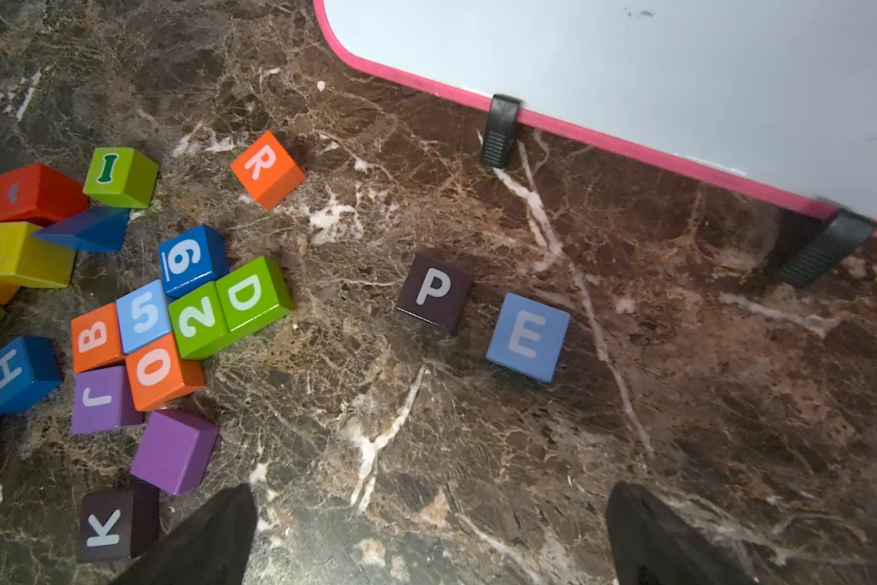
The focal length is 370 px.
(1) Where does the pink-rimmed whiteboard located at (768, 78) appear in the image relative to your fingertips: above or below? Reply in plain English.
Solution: The pink-rimmed whiteboard located at (768, 78) appears above the fingertips in the image.
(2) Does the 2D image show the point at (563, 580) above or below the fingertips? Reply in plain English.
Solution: The point at (563, 580) appears below the fingertips in the 2D image.
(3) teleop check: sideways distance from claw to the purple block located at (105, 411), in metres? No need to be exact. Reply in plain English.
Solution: The left/right gap between the gripper fingers and the purple block located at (105, 411) measures 0.17 metres to the left.
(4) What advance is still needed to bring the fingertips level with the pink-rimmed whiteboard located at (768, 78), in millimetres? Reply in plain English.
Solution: The gripper's remaining advance to be level with the pink-rimmed whiteboard located at (768, 78) is 90 millimetres.
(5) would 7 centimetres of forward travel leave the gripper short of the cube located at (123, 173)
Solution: yes
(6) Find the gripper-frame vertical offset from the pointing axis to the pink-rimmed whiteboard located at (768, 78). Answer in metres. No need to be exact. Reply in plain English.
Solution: The up/down offset of the pink-rimmed whiteboard located at (768, 78) from the tool axis, in the gripper's own frame, is 0.10 metres up.
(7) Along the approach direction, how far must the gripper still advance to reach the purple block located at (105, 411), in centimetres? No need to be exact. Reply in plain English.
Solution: Along where the gripper points, the separation between its tips and the purple block located at (105, 411) is 8 centimetres.
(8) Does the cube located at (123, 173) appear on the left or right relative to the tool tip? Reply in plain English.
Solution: In the photo, the cube located at (123, 173) is found to the left of the gripper.
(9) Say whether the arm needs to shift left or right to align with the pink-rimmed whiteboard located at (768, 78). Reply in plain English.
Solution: Horizontally, the pink-rimmed whiteboard located at (768, 78) is offset from the gripper to the right.
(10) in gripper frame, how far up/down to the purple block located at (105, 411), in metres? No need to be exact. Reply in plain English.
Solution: The gripper's vertical error to the purple block located at (105, 411), expressed in its own frame, is 0.05 metres down.
